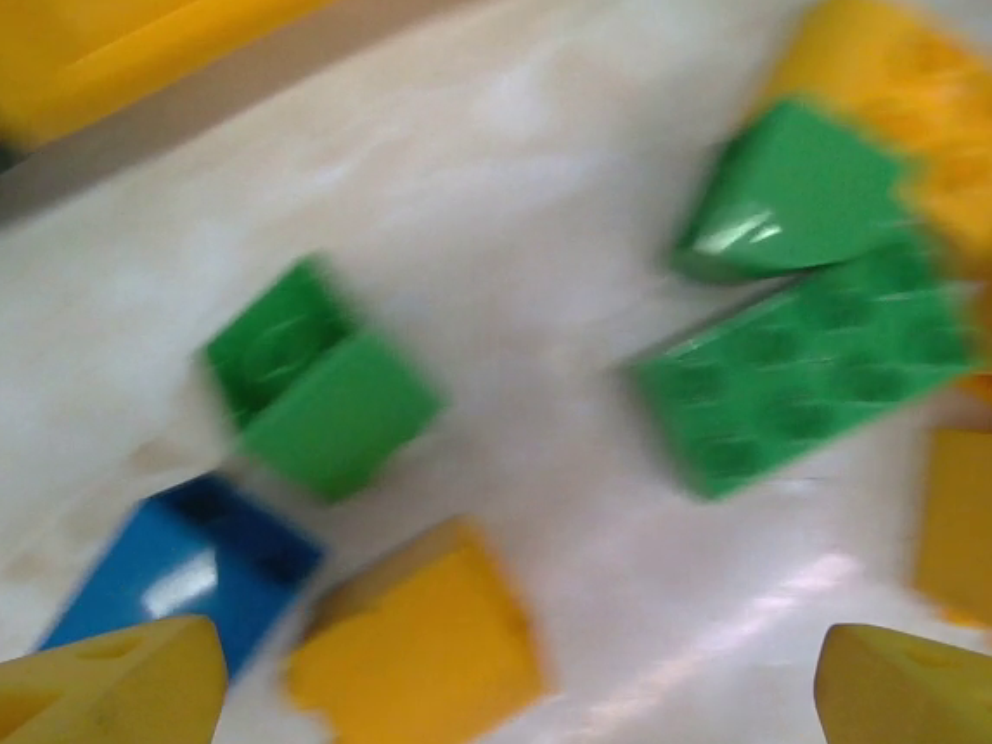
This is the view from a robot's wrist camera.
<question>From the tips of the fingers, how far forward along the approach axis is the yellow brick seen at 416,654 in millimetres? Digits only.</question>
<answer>19</answer>
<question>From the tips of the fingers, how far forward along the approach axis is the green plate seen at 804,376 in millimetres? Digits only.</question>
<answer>53</answer>
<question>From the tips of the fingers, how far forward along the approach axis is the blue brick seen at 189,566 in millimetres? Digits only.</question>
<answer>23</answer>
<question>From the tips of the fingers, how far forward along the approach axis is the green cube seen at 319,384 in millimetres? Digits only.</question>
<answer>38</answer>
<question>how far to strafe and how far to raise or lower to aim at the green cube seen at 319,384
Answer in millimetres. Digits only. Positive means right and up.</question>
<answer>(-35, 24)</answer>
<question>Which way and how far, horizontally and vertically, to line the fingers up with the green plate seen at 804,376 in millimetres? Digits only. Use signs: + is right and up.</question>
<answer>(55, 19)</answer>
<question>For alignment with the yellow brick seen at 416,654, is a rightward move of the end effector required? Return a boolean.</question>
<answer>false</answer>
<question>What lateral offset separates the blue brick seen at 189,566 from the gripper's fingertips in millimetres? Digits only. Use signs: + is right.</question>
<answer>-57</answer>
